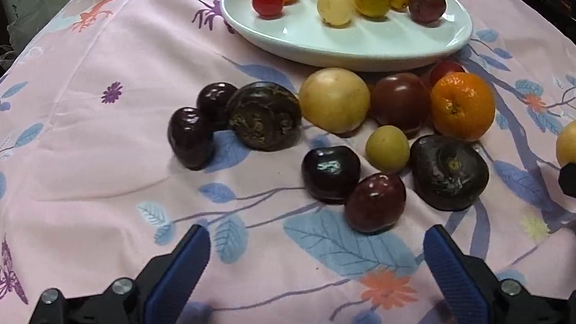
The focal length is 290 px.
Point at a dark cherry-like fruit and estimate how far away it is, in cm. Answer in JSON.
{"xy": [375, 205], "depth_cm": 13.1}
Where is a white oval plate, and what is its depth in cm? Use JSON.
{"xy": [396, 43], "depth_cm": 25.0}
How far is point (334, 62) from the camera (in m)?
0.196
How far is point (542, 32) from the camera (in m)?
0.300
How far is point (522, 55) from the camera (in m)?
0.265
